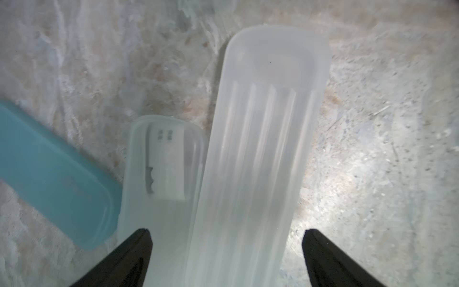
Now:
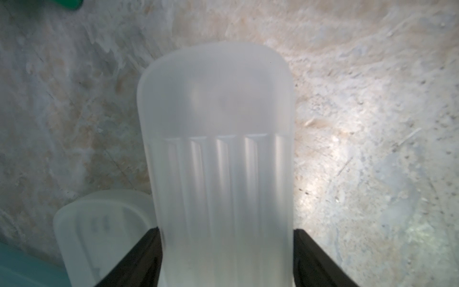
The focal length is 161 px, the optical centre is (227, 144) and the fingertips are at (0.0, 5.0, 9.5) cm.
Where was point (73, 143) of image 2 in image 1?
[144, 74]
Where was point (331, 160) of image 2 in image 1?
[324, 118]
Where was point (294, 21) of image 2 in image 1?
[315, 19]
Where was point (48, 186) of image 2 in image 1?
[114, 103]
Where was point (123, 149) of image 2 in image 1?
[178, 84]
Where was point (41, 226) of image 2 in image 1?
[98, 133]
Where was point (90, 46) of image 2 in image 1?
[177, 11]
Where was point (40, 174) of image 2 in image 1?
[111, 93]
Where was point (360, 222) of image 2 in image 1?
[339, 170]
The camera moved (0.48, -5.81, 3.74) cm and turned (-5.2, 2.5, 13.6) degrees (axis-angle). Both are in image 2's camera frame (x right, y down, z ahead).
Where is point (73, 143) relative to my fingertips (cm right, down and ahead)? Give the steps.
Same point in image 1: (144, 74)
Lens distortion: small, but non-square pixels can throw off triangulation
Depth by eye: about 11.6 cm
Right of the camera = (x - centre x) * depth / focal length = (73 - 227) * 11.6 / 161 = -11.1 cm
Down from the camera = (y - centre y) * depth / focal length = (143 - 144) * 11.6 / 161 = -0.1 cm
From the fingertips = (right, down, depth) - fingertips = (-11.1, -0.1, 11.6) - (0.0, 5.0, 9.5) = (-11.1, -5.1, 2.1) cm
Between the fingers? no
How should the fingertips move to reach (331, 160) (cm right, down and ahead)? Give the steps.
Same point in image 1: (324, 118)
Lens distortion: small
Without the rotation = (324, 118) rotated by (5.2, -2.5, -13.6) degrees = (307, 82)
Shift in y = 82 - 160 = -78 px
Pixels from centre = 82 - 144 = -62 px
Depth = (focal length * move down - pixels from centre * move ahead) / shift = (161 * (-5.81) - (-62) * 3.74) / (-78) = (-935.41 - (-231.88)) / (-78) = -703.53 / (-78) = 9.0 cm
Right of the camera = (x - centre x) * depth / focal length = (331 - 227) * 9.0 / 161 = 5.8 cm
Down from the camera = (y - centre y) * depth / focal length = (160 - 144) * 9.0 / 161 = 0.9 cm
From the fingertips = (right, down, depth) - fingertips = (5.8, 0.9, 9.0) - (0.0, 5.0, 9.5) = (5.8, -4.1, -0.5) cm
Between the fingers? no
